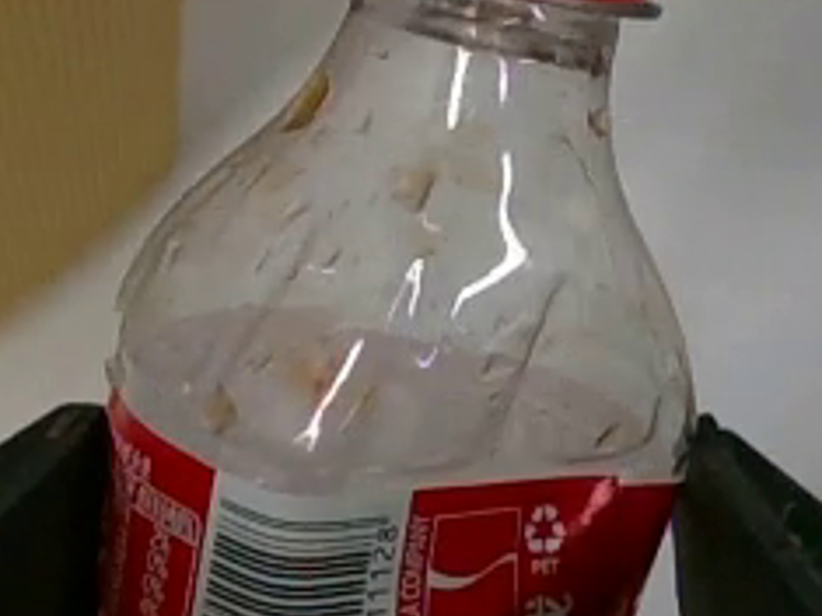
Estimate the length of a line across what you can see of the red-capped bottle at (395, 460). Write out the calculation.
Actual span ~ 5.2 cm
Opposite edges: (112, 421), (670, 499)
Span in pixels = sqrt((670 - 112)**2 + (499 - 421)**2) = 563 px
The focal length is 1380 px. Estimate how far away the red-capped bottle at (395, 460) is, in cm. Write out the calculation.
Depth = focal length * actual span / span in pixels = 1380 * 5.2 / 563 = 12.7 cm
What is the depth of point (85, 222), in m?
0.521
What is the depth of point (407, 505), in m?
0.114
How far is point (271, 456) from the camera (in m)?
0.115
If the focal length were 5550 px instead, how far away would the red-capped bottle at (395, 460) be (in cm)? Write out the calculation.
Depth = focal length * actual span / span in pixels = 5550 * 5.2 / 563 = 51.3 cm
